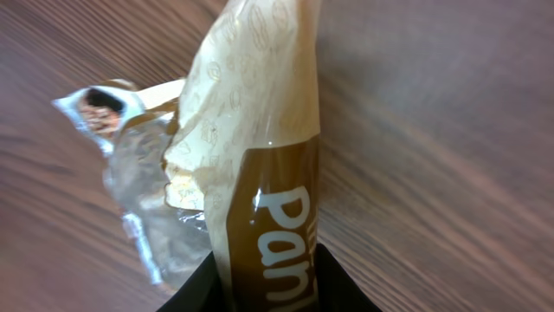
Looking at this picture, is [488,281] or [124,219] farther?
[124,219]

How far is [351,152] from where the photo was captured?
6.79 inches

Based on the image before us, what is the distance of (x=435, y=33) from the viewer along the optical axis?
6.00 inches

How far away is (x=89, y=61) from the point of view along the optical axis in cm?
20.4

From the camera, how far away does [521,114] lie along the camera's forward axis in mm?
149

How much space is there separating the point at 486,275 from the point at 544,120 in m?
0.093

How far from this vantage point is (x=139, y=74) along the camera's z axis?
7.75 inches

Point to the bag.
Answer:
(259, 130)

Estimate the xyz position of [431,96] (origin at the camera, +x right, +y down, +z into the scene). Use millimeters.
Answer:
(89, -33, 158)

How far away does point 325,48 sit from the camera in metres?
0.166

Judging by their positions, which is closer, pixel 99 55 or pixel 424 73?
pixel 424 73

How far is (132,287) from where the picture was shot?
22.8 centimetres

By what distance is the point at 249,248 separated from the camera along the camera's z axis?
0.067 m

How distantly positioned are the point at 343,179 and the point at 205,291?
0.129 m

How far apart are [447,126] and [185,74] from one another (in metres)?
0.165

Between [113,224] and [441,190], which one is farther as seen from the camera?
[113,224]

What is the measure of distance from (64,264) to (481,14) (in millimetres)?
351

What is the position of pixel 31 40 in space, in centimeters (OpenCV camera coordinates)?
(-18.6, -8.8, 21.3)
